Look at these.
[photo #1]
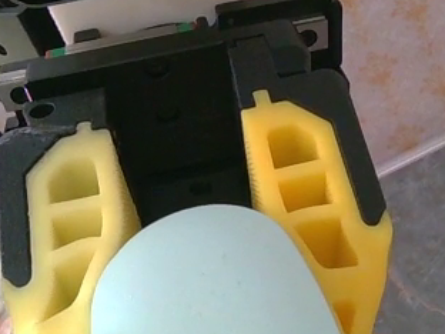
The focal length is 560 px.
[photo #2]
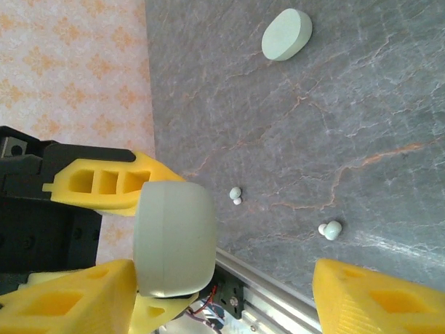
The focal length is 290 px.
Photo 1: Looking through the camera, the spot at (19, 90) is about 146 millimeters away.
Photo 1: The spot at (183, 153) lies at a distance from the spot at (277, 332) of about 87 millimeters.
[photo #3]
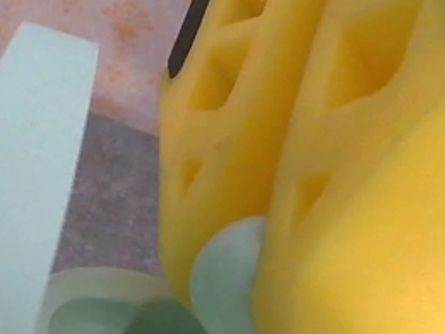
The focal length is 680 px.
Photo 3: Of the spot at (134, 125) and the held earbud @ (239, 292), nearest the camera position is the held earbud @ (239, 292).
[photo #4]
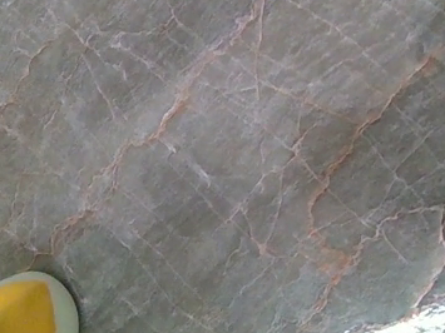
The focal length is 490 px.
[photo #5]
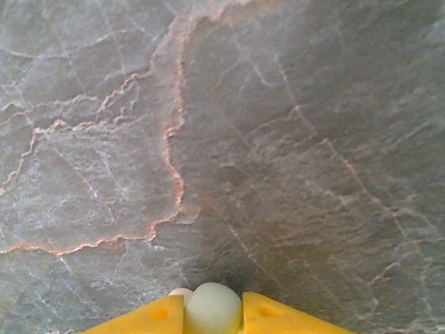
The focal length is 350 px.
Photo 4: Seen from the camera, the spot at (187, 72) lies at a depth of 158 millimeters.
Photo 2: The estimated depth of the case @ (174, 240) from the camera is 89 millimeters.
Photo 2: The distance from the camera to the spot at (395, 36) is 237 millimeters.
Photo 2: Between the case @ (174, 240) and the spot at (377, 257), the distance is 257 millimeters.
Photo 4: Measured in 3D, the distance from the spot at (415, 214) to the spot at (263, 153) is 48 millimeters.
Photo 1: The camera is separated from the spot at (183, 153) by 166 millimeters.
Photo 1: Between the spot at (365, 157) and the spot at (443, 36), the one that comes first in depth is the spot at (365, 157).
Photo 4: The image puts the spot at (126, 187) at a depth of 180 millimeters.
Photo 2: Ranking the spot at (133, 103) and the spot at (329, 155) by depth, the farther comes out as the spot at (133, 103).
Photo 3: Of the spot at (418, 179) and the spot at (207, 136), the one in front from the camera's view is the spot at (418, 179).
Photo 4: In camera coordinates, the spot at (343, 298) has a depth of 152 millimeters.
